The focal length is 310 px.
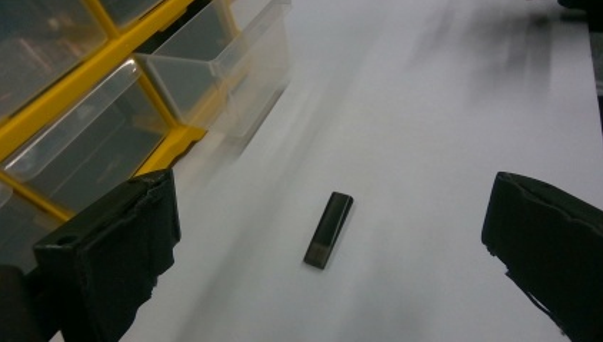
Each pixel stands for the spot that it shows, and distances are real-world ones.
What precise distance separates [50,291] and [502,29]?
46.0cm

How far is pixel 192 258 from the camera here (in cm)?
24.4

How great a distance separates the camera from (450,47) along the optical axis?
0.36m

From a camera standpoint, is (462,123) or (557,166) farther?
(462,123)

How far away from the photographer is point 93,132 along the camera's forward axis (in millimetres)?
236

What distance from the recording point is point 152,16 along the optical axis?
0.26 m

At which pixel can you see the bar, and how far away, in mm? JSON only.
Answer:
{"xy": [327, 229], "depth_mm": 232}

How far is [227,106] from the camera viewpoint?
0.26 meters

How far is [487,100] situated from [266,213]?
23.7 cm

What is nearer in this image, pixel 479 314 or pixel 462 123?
pixel 479 314

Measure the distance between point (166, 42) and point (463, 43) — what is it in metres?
0.32

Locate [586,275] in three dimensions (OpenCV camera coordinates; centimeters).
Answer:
(5.7, 2.1, 6.1)

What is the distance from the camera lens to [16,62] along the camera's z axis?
187 millimetres

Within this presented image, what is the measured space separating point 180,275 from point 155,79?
163mm

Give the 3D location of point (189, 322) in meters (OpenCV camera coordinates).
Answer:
(-0.077, 0.105, 0.213)

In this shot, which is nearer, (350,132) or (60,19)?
(60,19)

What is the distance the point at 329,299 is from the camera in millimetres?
208

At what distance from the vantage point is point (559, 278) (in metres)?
0.07
